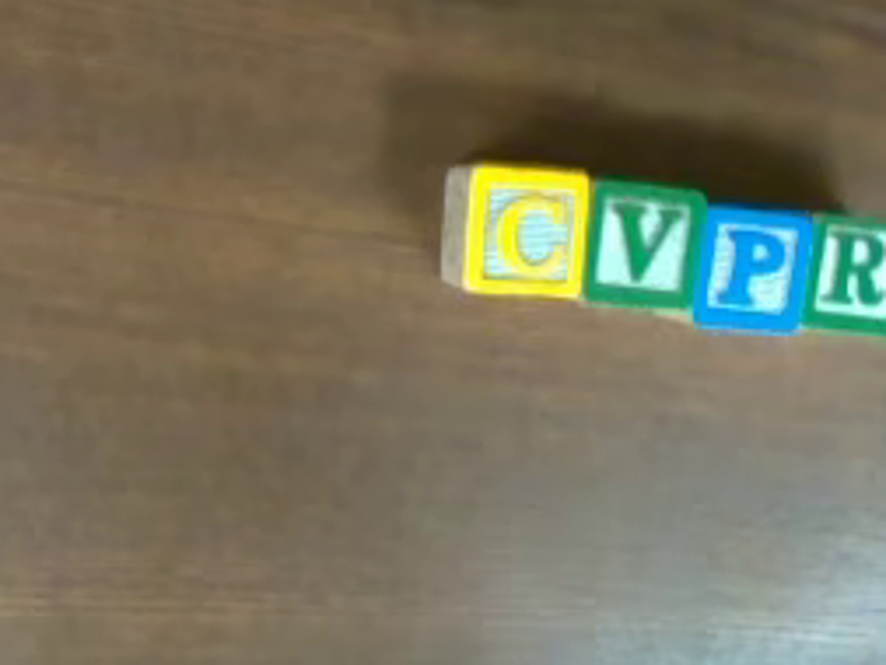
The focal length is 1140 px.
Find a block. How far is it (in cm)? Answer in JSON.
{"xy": [520, 211], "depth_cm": 27.4}
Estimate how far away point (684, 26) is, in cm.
30.2
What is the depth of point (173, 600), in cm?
30.8
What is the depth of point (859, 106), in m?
0.319
